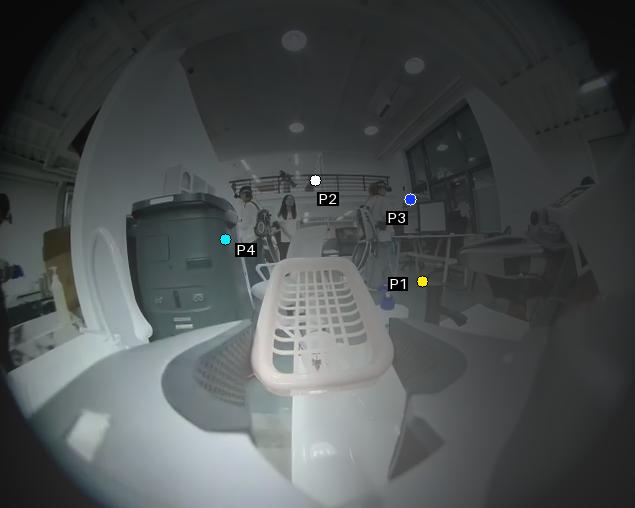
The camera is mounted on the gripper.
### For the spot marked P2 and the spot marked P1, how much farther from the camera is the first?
About 3.71 m.

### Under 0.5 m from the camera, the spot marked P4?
No.

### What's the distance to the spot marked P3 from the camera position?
About 5.22 m.

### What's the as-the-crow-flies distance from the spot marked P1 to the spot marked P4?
About 2.73 m.

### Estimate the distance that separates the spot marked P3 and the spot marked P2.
About 3.95 m.

